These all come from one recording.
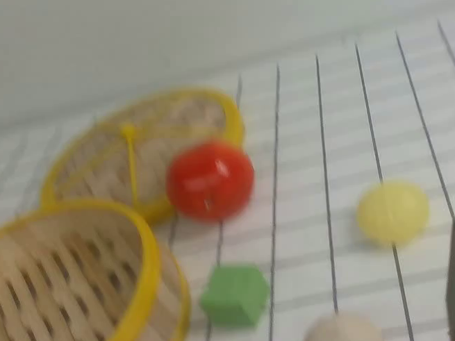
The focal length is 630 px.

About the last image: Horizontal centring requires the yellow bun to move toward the left.
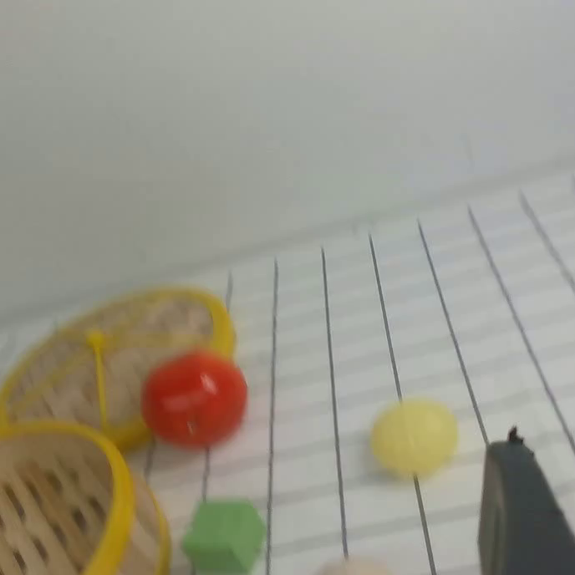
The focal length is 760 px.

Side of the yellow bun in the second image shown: right.
